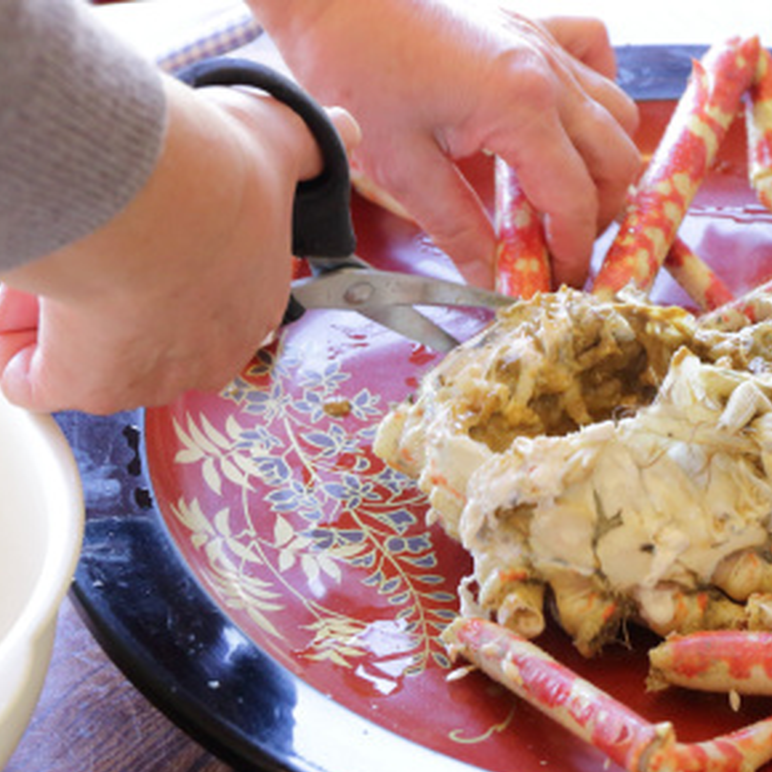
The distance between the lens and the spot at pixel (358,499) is 77.9 cm.
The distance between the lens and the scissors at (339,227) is 71.4 cm.
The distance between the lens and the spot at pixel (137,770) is 68.9 cm.
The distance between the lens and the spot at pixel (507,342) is 75.0 cm.
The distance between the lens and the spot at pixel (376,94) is 79.4 cm.
